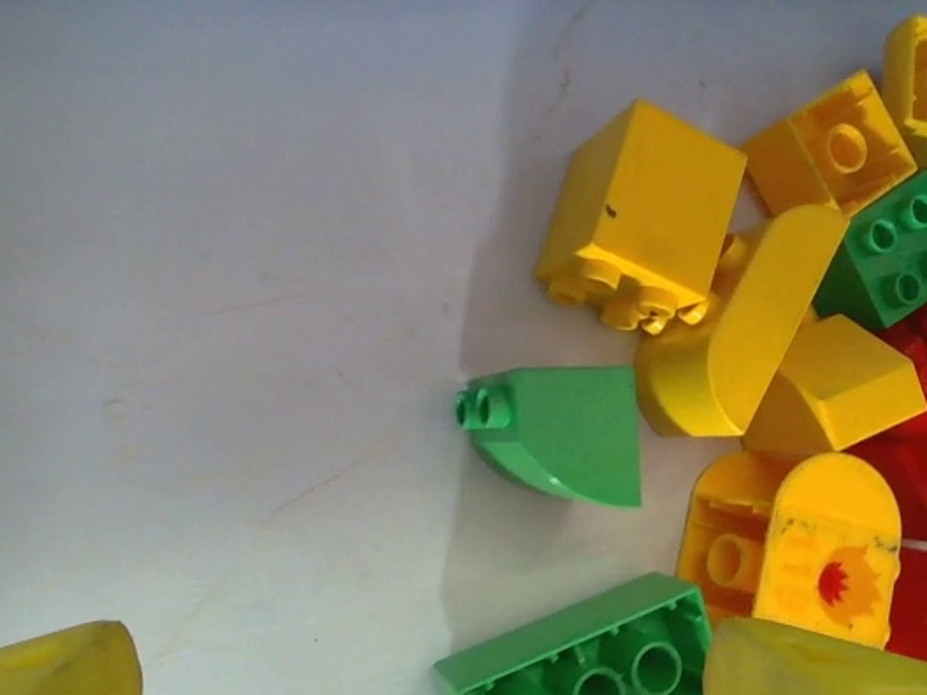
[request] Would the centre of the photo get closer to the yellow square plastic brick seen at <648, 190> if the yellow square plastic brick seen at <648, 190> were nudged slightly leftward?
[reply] yes
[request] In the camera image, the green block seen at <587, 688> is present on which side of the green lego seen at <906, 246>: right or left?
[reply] left
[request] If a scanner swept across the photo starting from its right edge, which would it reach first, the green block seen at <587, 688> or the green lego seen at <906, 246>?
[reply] the green lego
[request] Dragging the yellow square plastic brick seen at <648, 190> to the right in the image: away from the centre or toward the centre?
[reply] away from the centre
